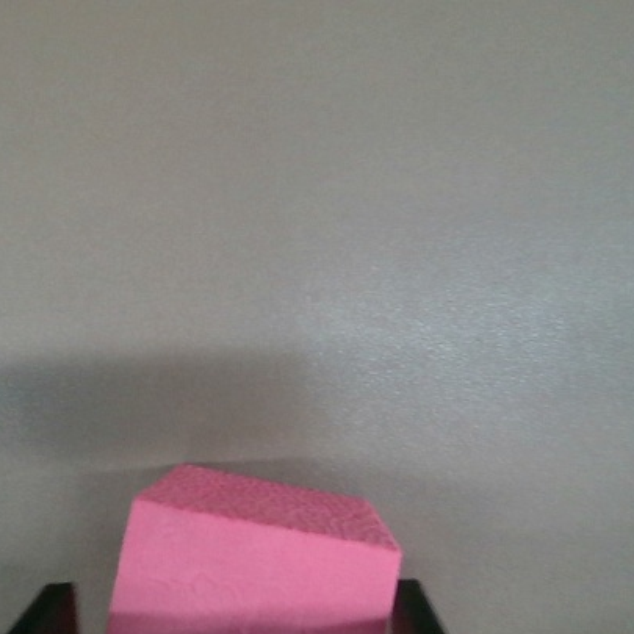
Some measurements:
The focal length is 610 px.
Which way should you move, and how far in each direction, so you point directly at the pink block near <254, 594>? right: 7 mm; up: 18 mm
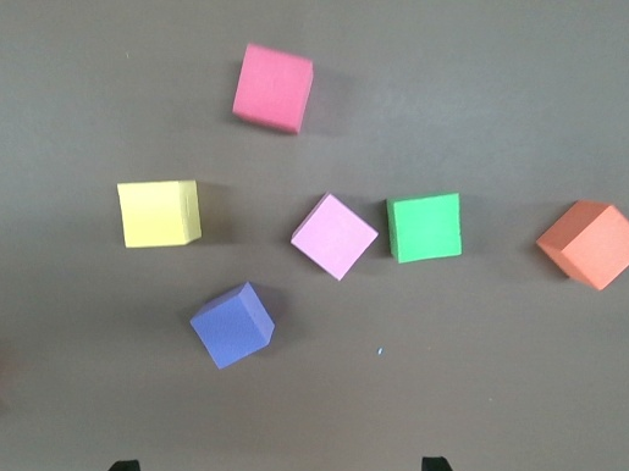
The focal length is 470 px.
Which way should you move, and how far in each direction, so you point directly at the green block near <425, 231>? right: 122 mm; up: 87 mm
